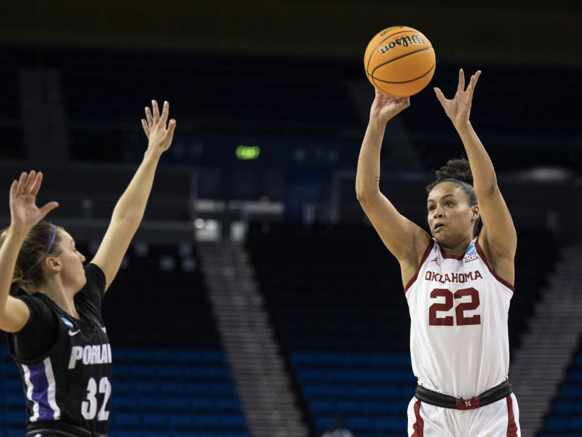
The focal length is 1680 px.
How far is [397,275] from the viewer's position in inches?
1322

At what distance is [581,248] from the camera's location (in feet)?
115

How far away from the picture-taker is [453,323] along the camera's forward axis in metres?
7.26

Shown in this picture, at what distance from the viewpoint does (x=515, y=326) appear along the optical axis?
32.4 meters

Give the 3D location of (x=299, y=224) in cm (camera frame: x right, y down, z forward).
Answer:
(18, 12, 3506)

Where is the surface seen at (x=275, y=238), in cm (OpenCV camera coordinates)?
(-31, 41, 3453)

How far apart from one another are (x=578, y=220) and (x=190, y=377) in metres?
10.1

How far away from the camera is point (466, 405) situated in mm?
7171

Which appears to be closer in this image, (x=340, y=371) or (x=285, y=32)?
(x=340, y=371)

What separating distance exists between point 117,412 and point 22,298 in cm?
2170

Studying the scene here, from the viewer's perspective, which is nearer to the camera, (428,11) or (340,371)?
(340,371)

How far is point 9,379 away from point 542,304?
36.4 ft

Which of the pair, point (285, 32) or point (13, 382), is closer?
point (13, 382)

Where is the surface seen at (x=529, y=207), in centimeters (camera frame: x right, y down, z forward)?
(493, -23, 3481)

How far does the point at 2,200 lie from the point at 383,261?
27.1 feet

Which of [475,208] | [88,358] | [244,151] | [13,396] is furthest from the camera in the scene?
[244,151]

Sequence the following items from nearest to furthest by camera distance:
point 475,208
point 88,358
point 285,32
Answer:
point 88,358, point 475,208, point 285,32

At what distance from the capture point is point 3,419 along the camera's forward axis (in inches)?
1065

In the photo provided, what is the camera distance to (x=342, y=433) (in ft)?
79.4

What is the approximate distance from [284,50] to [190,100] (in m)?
5.02

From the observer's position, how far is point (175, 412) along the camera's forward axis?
27.7 metres

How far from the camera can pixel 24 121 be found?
100 ft

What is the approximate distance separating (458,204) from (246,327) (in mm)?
24985
